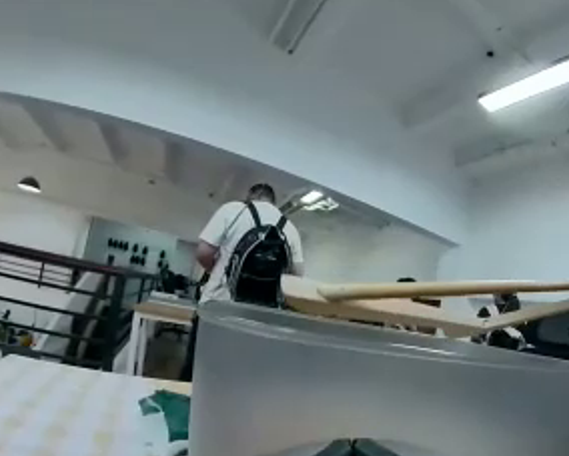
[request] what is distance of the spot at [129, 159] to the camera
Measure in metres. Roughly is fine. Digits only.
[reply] 6.4
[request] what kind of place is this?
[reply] it's an indoor room with white walls, a high white ceiling and dark railings, maybe a workshop.
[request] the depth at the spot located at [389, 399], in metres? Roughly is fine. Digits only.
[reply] 0.1
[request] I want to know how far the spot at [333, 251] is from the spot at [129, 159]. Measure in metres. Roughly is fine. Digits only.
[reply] 4.7
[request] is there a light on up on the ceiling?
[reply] yes, there is
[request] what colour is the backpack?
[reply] the backpack is black.
